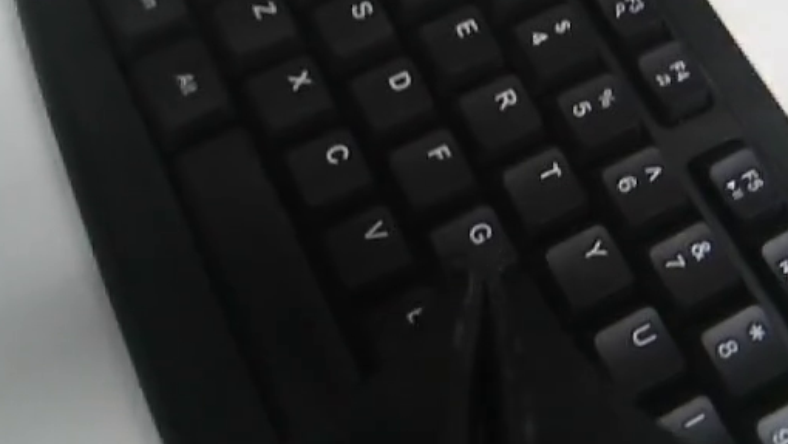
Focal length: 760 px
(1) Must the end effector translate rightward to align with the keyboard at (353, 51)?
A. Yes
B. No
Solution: B. No
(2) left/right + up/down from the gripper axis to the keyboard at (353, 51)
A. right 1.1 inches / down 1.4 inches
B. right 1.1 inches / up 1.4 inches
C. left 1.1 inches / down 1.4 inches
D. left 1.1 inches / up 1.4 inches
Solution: D. left 1.1 inches / up 1.4 inches
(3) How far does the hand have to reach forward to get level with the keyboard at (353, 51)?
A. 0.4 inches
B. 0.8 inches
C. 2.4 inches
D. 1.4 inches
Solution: C. 2.4 inches
